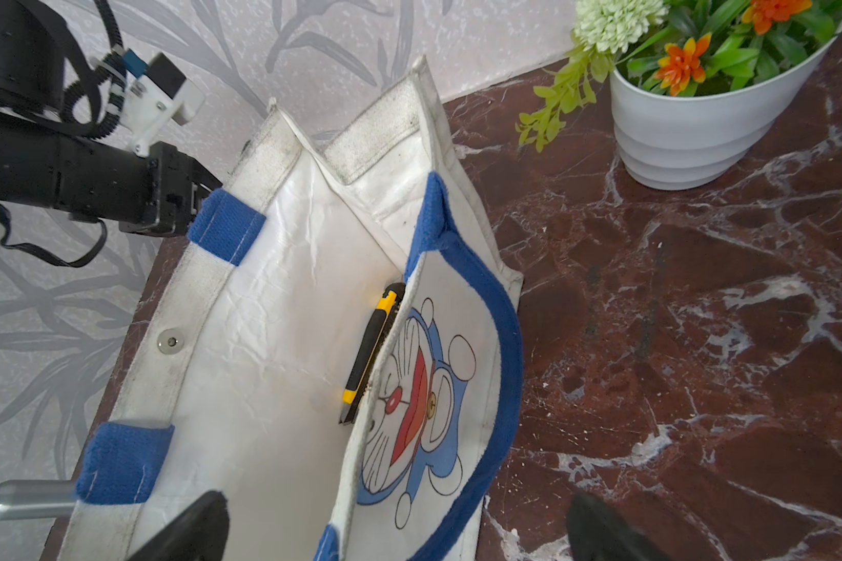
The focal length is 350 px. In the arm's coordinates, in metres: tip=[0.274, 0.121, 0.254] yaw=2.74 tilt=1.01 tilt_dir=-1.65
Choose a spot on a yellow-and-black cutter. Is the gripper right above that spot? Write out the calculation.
Yellow-and-black cutter: at (380, 323)
Going straight down, the gripper lands at: (526, 503)
Gap right in the image ≈ -0.121 m
Gap up in the image ≈ 0.160 m
Image right, in the arm's axes = (cos(yaw), sin(yaw)) = (cos(2.74), sin(2.74)) = (-0.920, 0.391)
Image up, in the arm's axes = (-sin(yaw), cos(yaw)) = (-0.391, -0.920)
Move = gap right × image right + gap up × image up = -0.121 × (-0.920, 0.391) + 0.160 × (-0.391, -0.920) = (0.049, -0.195) m
Target = tip + move = (0.274, 0.121) + (0.049, -0.195) = (0.323, -0.074) m
Distance to move = √(0.049² + (-0.195)²) = 0.201 m
Lined up (within 0.02 m)? 0.201 ≥ 0.02, so no
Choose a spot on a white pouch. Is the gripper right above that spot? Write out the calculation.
White pouch: at (431, 451)
Going straight down, the gripper lands at: (526, 503)
Gap right in the image ≈ -0.061 m
Gap up in the image ≈ 0.035 m
Image right, in the arm's axes = (cos(yaw), sin(yaw)) = (cos(2.74), sin(2.74)) = (-0.920, 0.391)
Image up, in the arm's axes = (-sin(yaw), cos(yaw)) = (-0.391, -0.920)
Move = gap right × image right + gap up × image up = -0.061 × (-0.920, 0.391) + 0.035 × (-0.391, -0.920) = (0.042, -0.056) m
Target = tip + move = (0.274, 0.121) + (0.042, -0.056) = (0.316, 0.065) m
Distance to move = √(0.042² + (-0.056)²) = 0.070 m
Lined up (within 0.02 m)? 0.070 ≥ 0.02, so no
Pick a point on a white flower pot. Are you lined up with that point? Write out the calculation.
White flower pot: at (684, 139)
Going straight down, the gripper lands at: (526, 503)
Gap right in the image ≈ 0.165 m
Gap up in the image ≈ 0.236 m
Image right, in the arm's axes = (cos(yaw), sin(yaw)) = (cos(2.74), sin(2.74)) = (-0.920, 0.391)
Image up, in the arm's axes = (-sin(yaw), cos(yaw)) = (-0.391, -0.920)
Move = gap right × image right + gap up × image up = 0.165 × (-0.920, 0.391) + 0.236 × (-0.391, -0.920) = (-0.244, -0.153) m
Target = tip + move = (0.274, 0.121) + (-0.244, -0.153) = (0.030, -0.032) m
Distance to move = √((-0.244)² + (-0.153)²) = 0.288 m
Lined up (within 0.02 m)? 0.288 ≥ 0.02, so no
